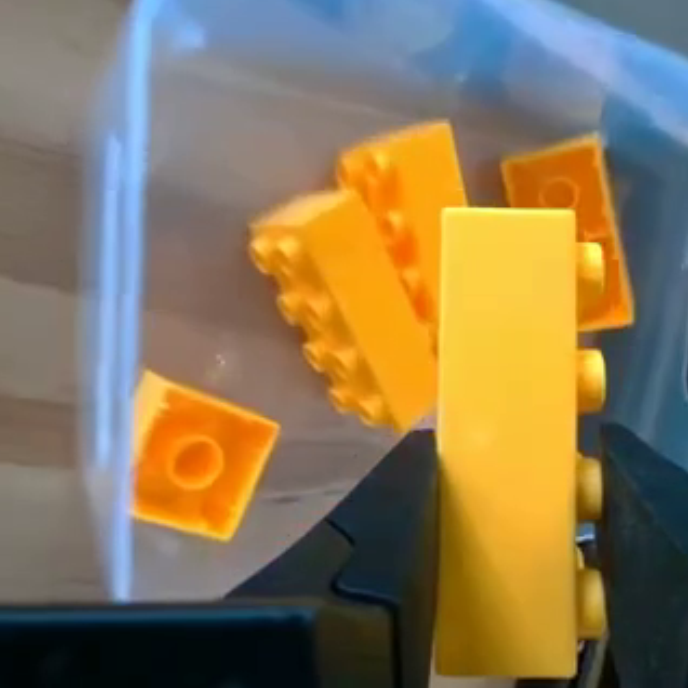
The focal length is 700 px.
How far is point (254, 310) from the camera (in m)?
0.20
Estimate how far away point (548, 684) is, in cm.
27.9
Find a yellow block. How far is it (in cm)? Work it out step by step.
Pixel: (511, 366)
Edges: (515, 676), (524, 211)
Size in pixels = sqrt((524 - 515)**2 + (676 - 211)**2) = 465 px
Physical size ~ 6.3 cm
Distance = focal length * physical size / size in pixels = 700 * 6.3 / 465 = 9.5 cm
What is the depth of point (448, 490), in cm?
9.6
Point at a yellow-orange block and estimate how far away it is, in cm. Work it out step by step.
Pixel: (204, 442)
Edges: (163, 525), (213, 396)
Size in pixels = sqrt((213 - 163)**2 + (525 - 396)**2) = 138 px
Physical size ~ 3.3 cm
Distance = focal length * physical size / size in pixels = 700 * 3.3 / 138 = 16.7 cm
